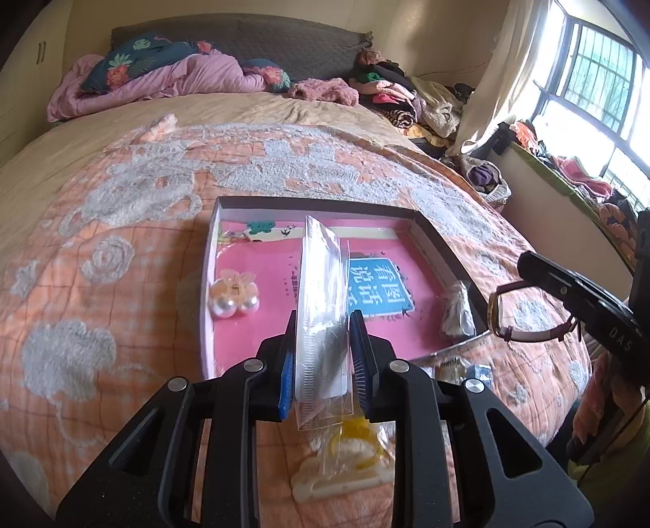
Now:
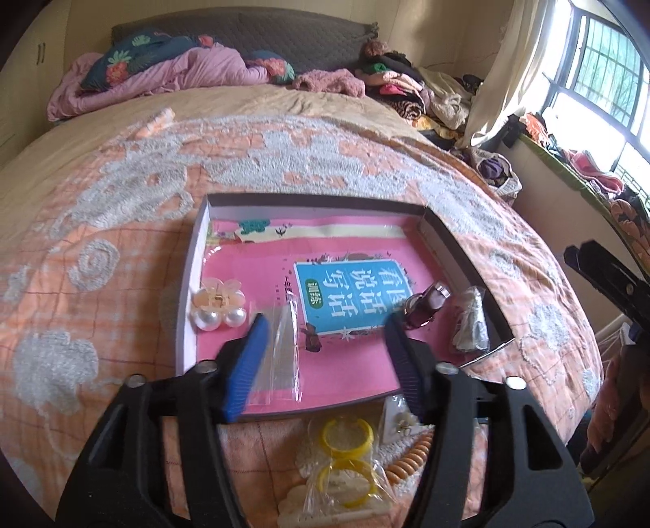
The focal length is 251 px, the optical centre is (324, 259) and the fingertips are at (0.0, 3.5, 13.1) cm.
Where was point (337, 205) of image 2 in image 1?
[336, 209]
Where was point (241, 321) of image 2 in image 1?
[255, 309]
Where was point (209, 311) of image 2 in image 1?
[227, 299]
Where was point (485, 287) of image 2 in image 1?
[471, 282]
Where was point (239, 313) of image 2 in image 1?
[253, 301]
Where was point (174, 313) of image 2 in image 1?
[192, 303]
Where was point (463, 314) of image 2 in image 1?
[450, 304]
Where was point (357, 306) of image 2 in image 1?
[356, 297]
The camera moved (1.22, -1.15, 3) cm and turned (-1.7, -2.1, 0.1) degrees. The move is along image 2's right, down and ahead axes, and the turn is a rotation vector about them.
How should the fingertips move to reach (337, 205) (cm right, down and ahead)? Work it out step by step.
Match in image 1: (336, 209)
Lens distortion: small
Corrected for the turn = (336, 209) rotated by (1.7, 2.1, -0.1) degrees = (345, 201)
Shift in x = 345 - 337 = 8 px, too small to triangulate
Estimated depth ~ 30.8 cm
Right of the camera = (x - centre x) * depth / focal length = (337 - 324) * 30.8 / 251 = 1.6 cm
Down from the camera = (y - centre y) * depth / focal length = (205 - 259) * 30.8 / 251 = -6.6 cm
Offset = (right, down, depth) - fingertips = (1.6, -6.6, 30.8) - (0.0, 3.5, 13.1) = (1.6, -10.1, 17.7) cm
Between the fingers? no
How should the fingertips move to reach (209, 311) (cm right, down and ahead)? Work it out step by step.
Match in image 1: (227, 299)
Lens distortion: too large to triangulate
Estimated depth ~ 17.5 cm
Right of the camera ~ -8.8 cm
Down from the camera ~ 4.0 cm
Offset = (right, down, depth) - fingertips = (-8.8, 4.0, 17.5) - (0.0, 3.5, 13.1) = (-8.8, 0.5, 4.4) cm
Between the fingers? no
